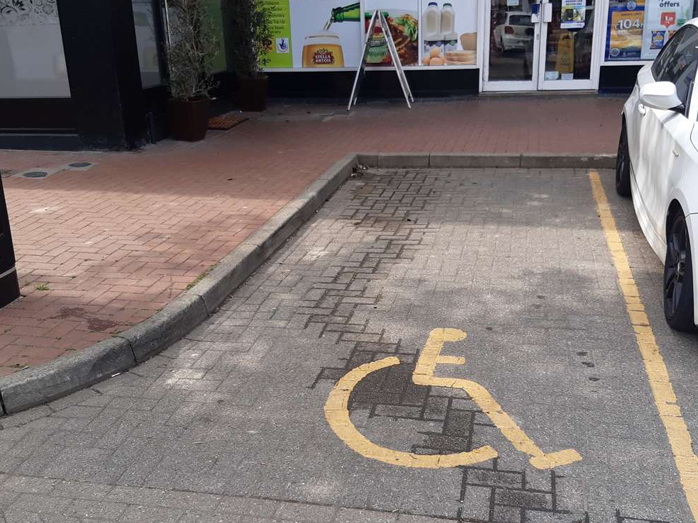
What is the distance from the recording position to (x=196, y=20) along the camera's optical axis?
11033 mm

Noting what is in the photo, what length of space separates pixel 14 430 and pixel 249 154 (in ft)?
21.7

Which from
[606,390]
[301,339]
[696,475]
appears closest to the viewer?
[696,475]

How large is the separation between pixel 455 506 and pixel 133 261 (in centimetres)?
375

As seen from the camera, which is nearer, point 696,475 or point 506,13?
point 696,475

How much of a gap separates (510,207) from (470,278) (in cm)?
217

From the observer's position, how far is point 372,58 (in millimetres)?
13708

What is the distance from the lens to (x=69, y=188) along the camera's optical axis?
8.82m

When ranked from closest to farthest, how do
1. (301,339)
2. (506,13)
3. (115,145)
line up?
(301,339) → (115,145) → (506,13)

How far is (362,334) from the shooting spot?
16.9ft

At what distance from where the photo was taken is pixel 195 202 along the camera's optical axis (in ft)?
26.4

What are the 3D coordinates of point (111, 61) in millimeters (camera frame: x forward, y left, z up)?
(10102, 2954, 2482)

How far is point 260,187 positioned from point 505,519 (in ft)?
19.1

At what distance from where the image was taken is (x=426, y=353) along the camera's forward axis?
15.8 feet

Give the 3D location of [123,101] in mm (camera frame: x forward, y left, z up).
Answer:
(10345, 2870, 2033)

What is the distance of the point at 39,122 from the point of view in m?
11.0

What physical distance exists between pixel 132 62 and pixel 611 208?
20.7 ft

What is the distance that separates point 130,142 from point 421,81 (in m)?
5.71

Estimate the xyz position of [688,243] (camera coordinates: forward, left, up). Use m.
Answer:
(4.68, -2.00, 0.11)

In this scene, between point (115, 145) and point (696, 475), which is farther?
point (115, 145)

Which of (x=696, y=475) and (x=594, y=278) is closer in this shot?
(x=696, y=475)

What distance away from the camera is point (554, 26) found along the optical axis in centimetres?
1358

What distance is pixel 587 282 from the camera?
19.4ft
